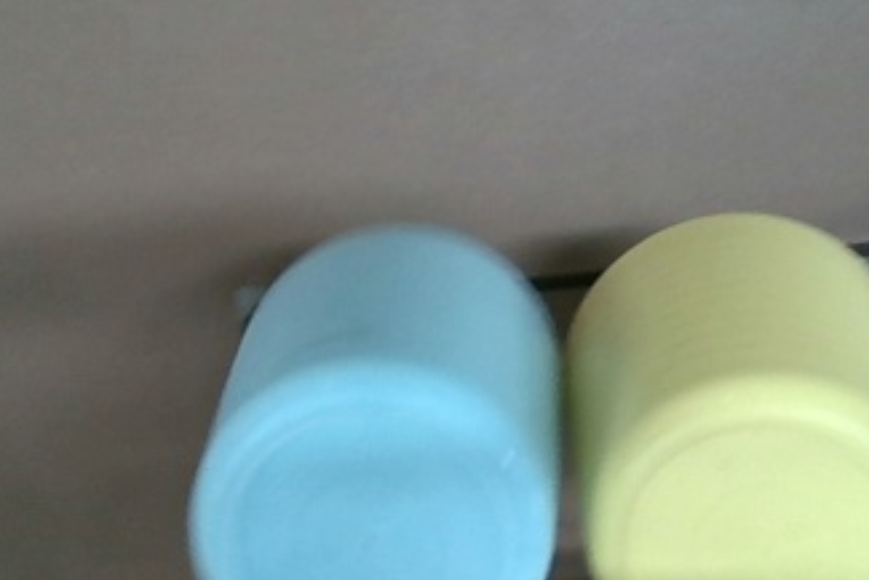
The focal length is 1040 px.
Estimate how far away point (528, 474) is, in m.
0.16
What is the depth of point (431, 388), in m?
0.16
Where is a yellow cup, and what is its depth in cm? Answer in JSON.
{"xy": [758, 461], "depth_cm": 15.9}
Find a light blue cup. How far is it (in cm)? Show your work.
Position in the image: (370, 471)
Opposite edges: (199, 463), (560, 463)
Apparent span = 560 - 199 = 361 px
True span ≈ 5.8 cm
Depth = focal length × true span / apparent span = 1040 × 5.8 / 361 = 16.7 cm
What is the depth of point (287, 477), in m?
0.16
